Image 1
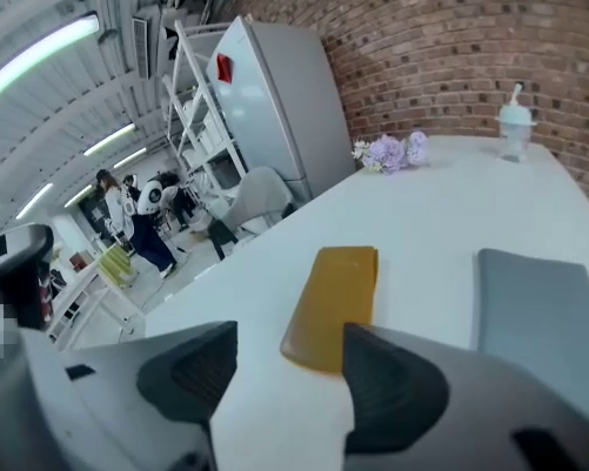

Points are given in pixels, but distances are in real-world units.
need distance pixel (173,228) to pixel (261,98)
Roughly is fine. 380 cm.
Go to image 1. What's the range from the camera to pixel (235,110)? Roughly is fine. 91 cm.
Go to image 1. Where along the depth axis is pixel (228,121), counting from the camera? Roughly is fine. 103 cm.
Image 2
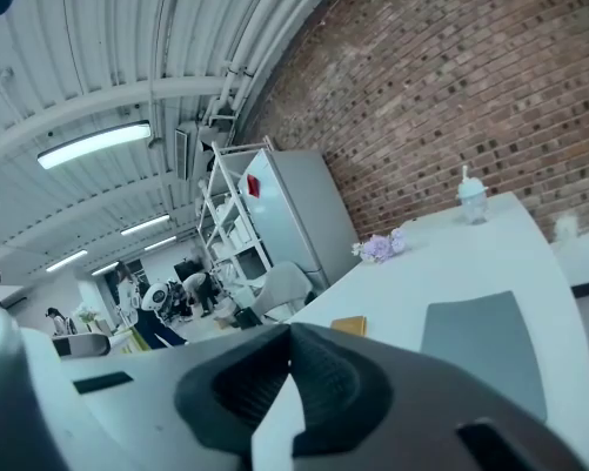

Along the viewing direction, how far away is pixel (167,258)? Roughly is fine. 379 cm.
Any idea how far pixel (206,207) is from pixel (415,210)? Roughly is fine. 272 cm.
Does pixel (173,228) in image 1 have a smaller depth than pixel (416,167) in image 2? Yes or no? No.
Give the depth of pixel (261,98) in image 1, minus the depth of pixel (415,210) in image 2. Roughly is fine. -37 cm.
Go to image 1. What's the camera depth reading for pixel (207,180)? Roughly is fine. 237 cm.
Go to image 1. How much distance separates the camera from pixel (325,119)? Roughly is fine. 93 cm.
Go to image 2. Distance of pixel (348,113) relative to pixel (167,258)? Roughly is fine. 465 cm.
